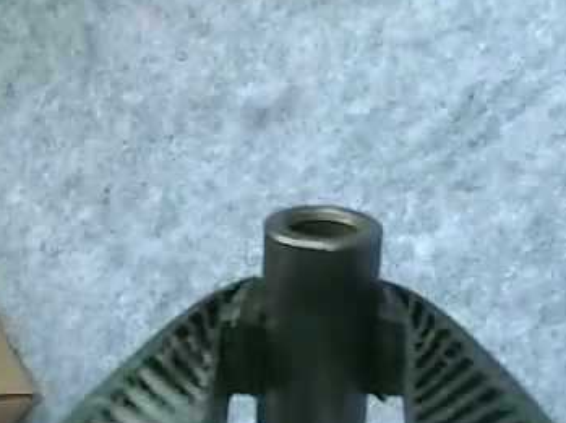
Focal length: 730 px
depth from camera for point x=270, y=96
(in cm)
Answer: 19.3
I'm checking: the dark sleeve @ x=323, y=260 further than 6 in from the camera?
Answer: No
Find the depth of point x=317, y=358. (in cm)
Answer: 11.1
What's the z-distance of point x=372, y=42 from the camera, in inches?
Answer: 7.2
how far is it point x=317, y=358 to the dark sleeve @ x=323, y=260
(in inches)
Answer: 0.6
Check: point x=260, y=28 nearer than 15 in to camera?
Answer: Yes
